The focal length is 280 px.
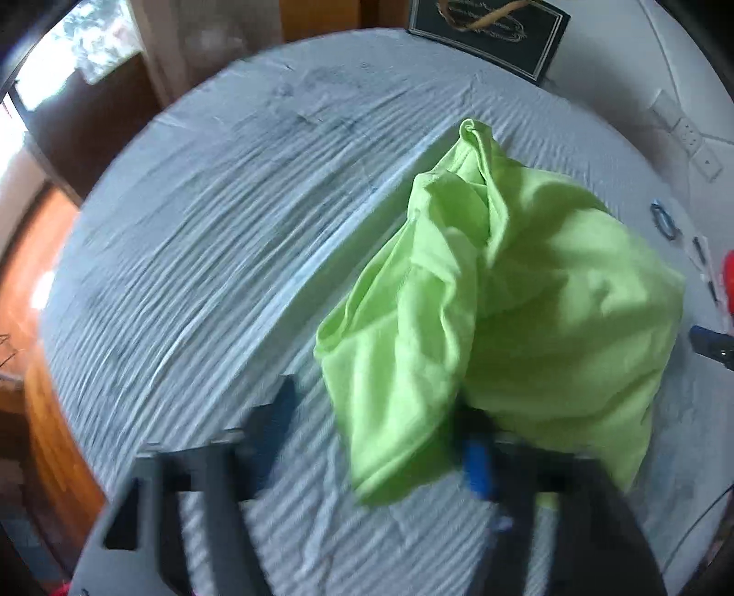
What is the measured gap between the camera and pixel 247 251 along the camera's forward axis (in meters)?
0.174

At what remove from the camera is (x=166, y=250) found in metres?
0.174

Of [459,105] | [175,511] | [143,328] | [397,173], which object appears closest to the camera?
[175,511]

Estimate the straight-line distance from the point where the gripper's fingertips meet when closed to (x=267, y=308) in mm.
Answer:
75

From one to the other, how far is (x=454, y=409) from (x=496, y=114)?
336mm

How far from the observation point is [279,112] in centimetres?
23.3

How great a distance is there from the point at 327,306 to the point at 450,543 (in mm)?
161

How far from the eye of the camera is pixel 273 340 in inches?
6.10

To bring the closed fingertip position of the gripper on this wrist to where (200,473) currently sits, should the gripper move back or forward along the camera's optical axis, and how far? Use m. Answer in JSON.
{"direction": "back", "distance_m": 0.073}

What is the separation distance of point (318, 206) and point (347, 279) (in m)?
0.063

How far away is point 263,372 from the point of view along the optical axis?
14.9 cm

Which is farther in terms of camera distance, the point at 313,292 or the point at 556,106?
the point at 556,106

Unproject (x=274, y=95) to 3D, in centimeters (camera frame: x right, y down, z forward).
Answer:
(-10.8, -25.4, 24.9)

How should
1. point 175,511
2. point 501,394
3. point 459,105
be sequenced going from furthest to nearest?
point 459,105 > point 501,394 > point 175,511

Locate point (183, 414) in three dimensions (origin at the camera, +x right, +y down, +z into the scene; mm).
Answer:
(-110, 63, 137)

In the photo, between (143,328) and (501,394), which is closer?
(501,394)

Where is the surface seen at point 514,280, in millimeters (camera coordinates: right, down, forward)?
(77, -15, 132)

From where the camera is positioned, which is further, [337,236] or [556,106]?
[556,106]

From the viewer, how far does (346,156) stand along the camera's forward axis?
0.681 feet

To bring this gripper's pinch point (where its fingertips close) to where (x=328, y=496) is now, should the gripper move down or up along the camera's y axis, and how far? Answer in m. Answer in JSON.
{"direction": "down", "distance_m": 0.065}

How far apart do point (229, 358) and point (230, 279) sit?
0.169 ft

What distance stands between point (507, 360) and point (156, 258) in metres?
0.247

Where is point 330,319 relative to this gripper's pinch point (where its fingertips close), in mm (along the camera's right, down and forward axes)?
(-19, -29, 25)

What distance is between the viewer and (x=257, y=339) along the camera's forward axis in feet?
0.508

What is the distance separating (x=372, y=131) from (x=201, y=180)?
161 millimetres

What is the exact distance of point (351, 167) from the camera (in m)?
0.203

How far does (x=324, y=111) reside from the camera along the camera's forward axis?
0.233 metres
